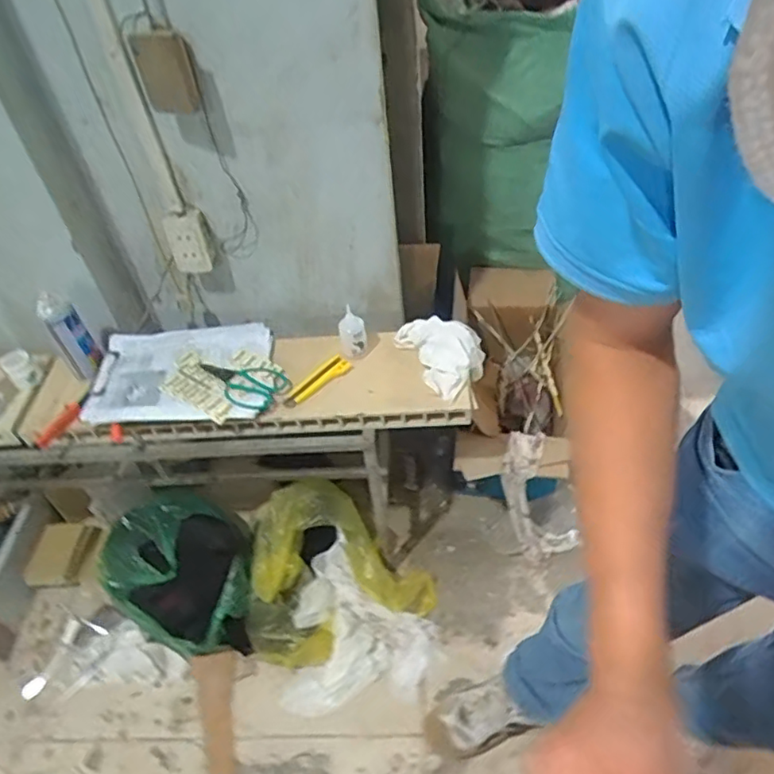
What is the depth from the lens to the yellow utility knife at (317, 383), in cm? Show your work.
Opposite edges: (283, 403), (347, 359)
Physical span parallel to the image plane ≈ 13.9 cm
Span in pixels = sqrt((347 - 283)^2 + (403 - 359)^2) = 78 px
Focal length ≈ 600 px
Depth = focal length * physical span / span in pixels = 600 * 13.9 / 78 = 106.9 cm
